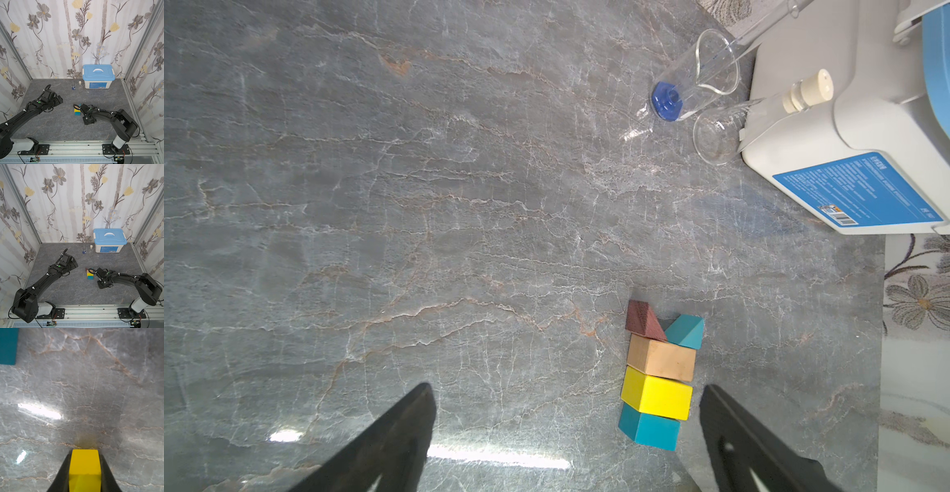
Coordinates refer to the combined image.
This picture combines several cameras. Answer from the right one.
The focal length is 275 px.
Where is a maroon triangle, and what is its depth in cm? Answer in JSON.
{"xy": [642, 322], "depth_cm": 25.3}
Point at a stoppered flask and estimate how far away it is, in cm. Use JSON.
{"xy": [721, 132], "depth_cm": 35.1}
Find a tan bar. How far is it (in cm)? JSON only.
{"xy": [662, 360], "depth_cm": 25.1}
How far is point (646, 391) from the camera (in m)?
0.24
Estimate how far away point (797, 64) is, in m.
0.33
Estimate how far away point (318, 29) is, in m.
0.19
